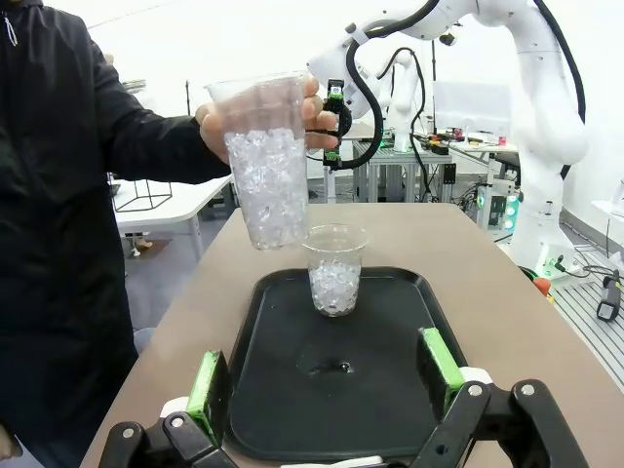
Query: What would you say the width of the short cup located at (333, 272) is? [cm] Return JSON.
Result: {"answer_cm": 6.6}
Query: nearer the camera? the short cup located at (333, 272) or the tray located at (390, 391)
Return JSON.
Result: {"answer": "tray"}
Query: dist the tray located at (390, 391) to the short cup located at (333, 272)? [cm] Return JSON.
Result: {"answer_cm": 15.9}
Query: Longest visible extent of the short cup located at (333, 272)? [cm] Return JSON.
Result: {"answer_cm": 12.6}
